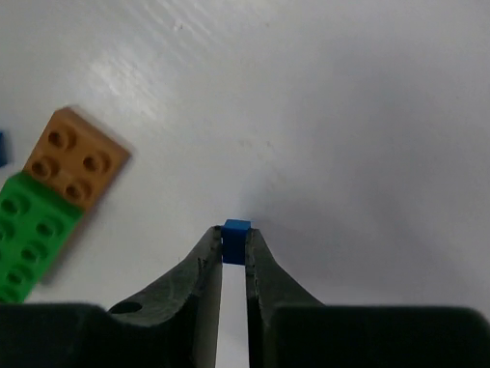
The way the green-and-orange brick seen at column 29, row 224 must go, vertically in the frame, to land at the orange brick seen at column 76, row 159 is up.
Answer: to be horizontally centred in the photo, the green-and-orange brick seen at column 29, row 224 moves right.
